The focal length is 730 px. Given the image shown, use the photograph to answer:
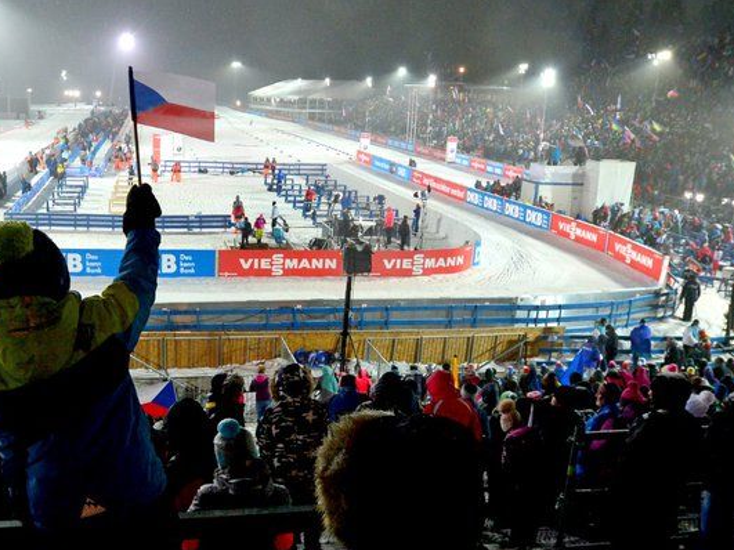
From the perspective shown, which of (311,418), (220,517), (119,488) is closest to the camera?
(220,517)

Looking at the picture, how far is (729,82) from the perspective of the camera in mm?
53380

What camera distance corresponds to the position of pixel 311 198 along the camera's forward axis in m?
32.9

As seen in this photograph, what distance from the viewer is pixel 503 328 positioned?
18.4 meters

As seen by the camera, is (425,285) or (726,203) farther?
(726,203)

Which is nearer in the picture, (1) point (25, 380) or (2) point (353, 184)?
(1) point (25, 380)

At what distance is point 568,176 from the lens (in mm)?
33107

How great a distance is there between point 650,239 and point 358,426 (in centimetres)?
2782

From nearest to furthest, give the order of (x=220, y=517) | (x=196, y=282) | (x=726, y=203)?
(x=220, y=517)
(x=196, y=282)
(x=726, y=203)

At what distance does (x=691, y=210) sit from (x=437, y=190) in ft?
43.5

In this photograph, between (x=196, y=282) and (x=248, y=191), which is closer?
(x=196, y=282)

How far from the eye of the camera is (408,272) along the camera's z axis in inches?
938

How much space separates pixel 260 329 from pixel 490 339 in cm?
549

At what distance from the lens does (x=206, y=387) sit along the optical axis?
43.8ft

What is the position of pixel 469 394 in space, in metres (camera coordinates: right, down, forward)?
(1.03, 1.24, 7.81)

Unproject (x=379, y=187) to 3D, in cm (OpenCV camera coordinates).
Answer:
(59, -507, 4245)

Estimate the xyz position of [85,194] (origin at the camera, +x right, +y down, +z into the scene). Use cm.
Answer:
(-1400, -401, 3490)

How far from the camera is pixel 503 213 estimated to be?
3472cm

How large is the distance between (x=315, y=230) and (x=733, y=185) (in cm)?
1946

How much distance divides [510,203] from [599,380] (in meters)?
24.0

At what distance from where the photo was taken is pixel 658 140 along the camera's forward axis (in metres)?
43.6

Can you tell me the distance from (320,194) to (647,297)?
59.8 ft

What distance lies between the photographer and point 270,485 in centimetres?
344
